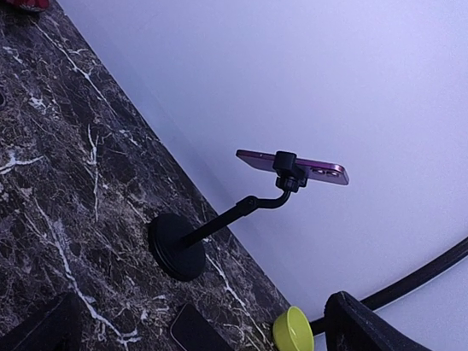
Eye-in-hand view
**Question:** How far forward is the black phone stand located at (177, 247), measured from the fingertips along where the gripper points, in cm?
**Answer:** Still 26.5 centimeters.

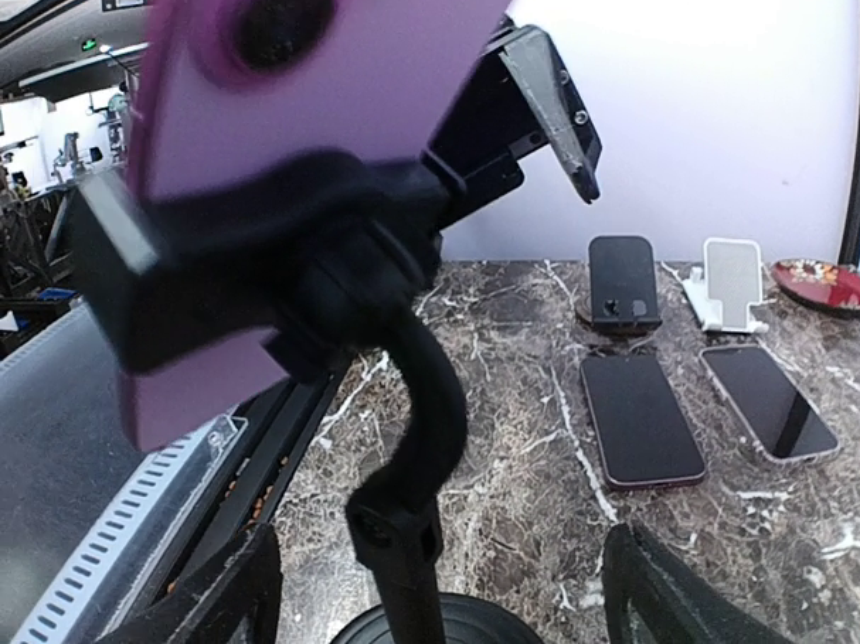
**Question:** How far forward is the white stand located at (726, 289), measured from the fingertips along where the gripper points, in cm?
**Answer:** Still 33.6 centimeters.

